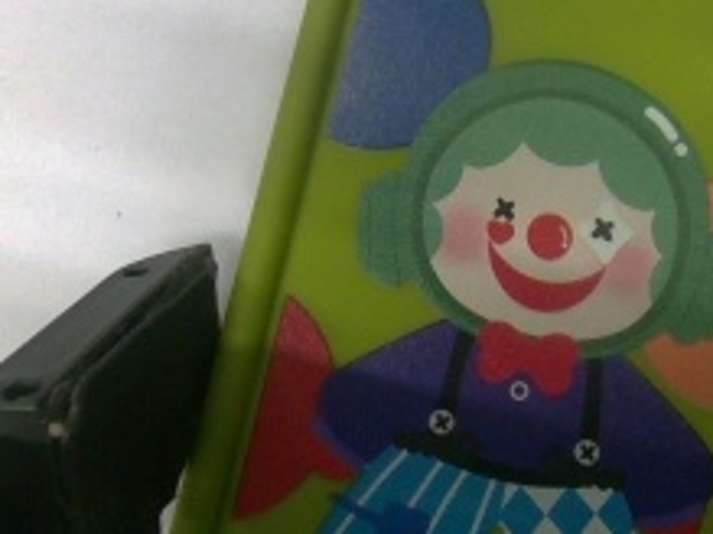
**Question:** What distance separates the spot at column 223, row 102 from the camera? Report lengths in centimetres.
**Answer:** Roughly 11.0 centimetres from the viewpoint.

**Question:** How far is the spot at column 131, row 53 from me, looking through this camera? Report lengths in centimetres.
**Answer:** Somewhere near 11.3 centimetres.

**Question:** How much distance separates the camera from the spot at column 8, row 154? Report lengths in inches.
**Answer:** The camera is 4.5 inches from the spot at column 8, row 154.

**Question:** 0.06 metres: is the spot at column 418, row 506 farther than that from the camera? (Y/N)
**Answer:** Y

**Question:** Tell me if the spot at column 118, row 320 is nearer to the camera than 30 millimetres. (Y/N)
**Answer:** N

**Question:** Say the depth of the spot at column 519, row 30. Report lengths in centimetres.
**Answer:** Around 9.6 centimetres.

